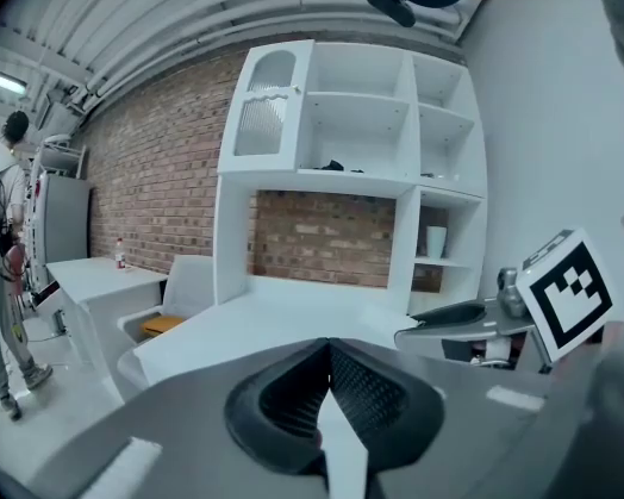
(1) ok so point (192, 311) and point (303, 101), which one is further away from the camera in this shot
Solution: Point (192, 311)
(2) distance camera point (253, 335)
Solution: 19.4 in
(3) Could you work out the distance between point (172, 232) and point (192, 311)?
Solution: 20.4 in
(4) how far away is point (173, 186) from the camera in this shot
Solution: 39.7 in
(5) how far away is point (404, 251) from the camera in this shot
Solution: 23.6 in
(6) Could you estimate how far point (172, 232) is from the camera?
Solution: 40.5 in
